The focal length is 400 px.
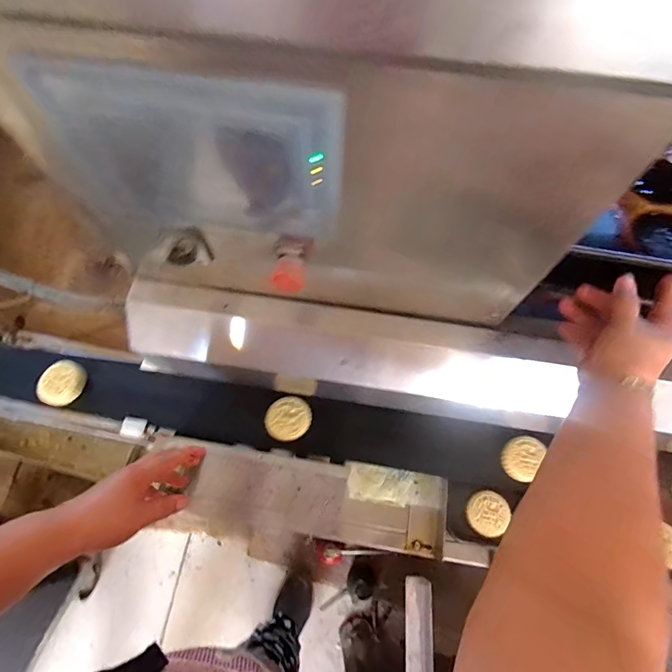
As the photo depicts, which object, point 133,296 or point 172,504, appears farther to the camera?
point 133,296

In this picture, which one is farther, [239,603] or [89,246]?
[89,246]

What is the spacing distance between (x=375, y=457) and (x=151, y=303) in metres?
0.53

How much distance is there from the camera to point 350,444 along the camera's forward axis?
837mm

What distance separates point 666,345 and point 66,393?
848 millimetres

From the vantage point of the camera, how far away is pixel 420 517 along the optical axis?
0.72m

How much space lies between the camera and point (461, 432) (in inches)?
31.70

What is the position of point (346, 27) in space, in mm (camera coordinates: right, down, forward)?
(16, -473, 617)

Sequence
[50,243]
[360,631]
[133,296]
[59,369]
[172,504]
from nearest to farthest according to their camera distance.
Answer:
[172,504] → [133,296] → [59,369] → [360,631] → [50,243]

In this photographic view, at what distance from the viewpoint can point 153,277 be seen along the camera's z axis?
1.728 ft

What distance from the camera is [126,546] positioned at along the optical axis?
46.96 inches

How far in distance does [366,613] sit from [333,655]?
0.14 m

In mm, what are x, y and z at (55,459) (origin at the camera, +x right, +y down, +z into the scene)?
(-908, 401, 1300)

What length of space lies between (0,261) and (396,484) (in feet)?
6.02

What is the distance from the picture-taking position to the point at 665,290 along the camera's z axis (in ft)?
1.42

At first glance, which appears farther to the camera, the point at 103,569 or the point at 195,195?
the point at 103,569

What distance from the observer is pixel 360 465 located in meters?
0.74

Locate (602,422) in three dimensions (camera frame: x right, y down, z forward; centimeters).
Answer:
(24.2, 7.8, 36.4)

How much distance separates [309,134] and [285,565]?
1.26 metres

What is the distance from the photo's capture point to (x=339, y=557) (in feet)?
3.77

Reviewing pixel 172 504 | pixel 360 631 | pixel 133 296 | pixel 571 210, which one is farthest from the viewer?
pixel 360 631

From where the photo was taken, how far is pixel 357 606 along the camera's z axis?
1.18 m

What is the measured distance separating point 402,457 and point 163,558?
34.18 inches
